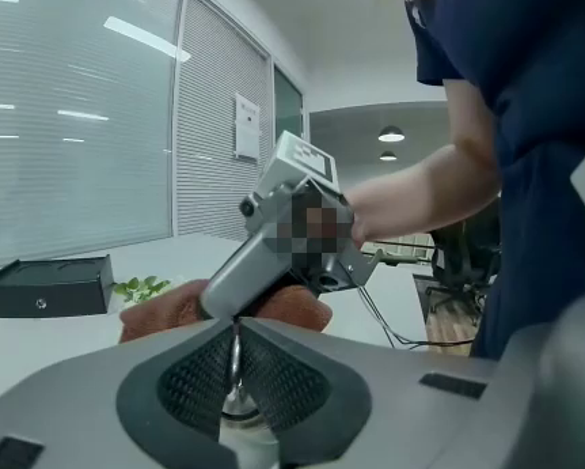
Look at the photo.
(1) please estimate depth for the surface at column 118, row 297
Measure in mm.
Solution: Roughly 321 mm
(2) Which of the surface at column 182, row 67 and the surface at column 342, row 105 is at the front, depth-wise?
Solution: The surface at column 182, row 67
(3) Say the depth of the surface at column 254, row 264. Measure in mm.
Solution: Roughly 122 mm
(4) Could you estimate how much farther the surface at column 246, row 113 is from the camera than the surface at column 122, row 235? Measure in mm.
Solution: Roughly 677 mm
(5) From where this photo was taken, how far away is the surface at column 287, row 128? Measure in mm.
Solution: Roughly 2117 mm
